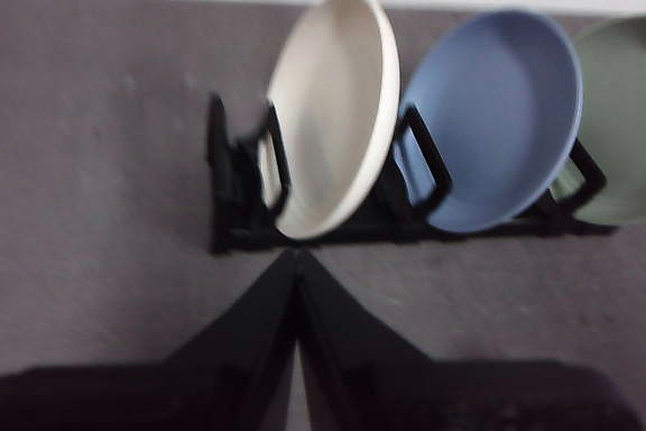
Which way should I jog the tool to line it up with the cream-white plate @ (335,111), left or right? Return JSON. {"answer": "right"}
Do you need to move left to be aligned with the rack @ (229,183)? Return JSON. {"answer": true}
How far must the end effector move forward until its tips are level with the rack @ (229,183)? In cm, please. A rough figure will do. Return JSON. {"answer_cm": 29}
